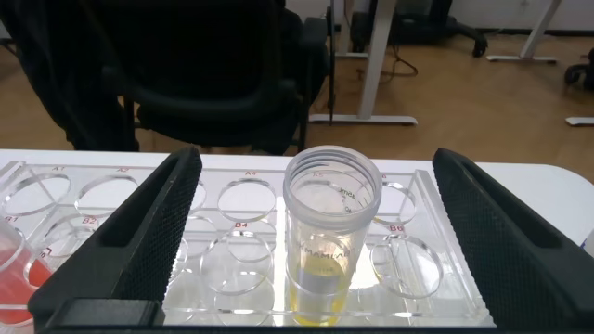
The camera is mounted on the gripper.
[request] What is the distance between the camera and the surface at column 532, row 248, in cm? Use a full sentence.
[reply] The surface at column 532, row 248 has a depth from the camera of 8.4 cm.
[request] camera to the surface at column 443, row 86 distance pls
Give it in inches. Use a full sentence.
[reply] Relative to the camera, the surface at column 443, row 86 sits at a depth of 78.2 in.
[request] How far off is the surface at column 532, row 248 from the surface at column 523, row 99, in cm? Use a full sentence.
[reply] A straight line from the surface at column 523, row 99 to the surface at column 532, row 248 would be 231.8 cm long.
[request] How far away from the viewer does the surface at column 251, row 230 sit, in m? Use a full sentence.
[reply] The range from the camera to the surface at column 251, row 230 is 0.199 m.
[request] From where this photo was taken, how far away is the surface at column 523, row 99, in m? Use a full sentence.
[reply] Looking through the camera, the surface at column 523, row 99 is about 1.885 m away.
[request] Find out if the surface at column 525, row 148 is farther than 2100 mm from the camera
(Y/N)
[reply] N
